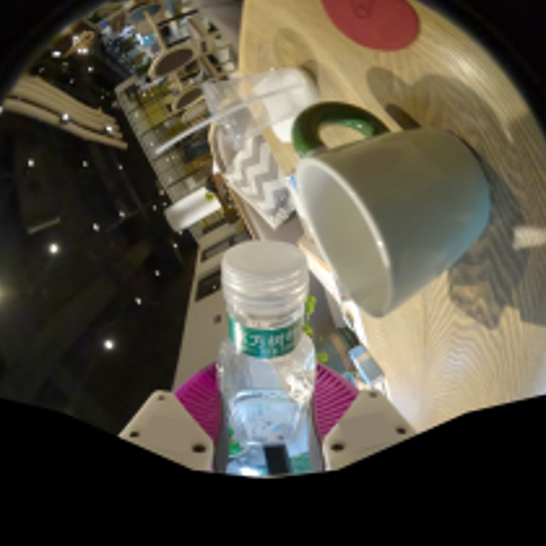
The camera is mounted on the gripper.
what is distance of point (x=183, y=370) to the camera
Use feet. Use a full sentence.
The depth at point (x=183, y=370) is 7.7 ft.
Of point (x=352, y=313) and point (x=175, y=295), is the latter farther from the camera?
yes
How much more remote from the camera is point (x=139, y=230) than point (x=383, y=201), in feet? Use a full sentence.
The range offset of point (x=139, y=230) beyond point (x=383, y=201) is 14.6 ft.
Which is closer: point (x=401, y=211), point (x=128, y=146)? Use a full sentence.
Between point (x=401, y=211) and point (x=128, y=146), the one closer to the camera is point (x=401, y=211).
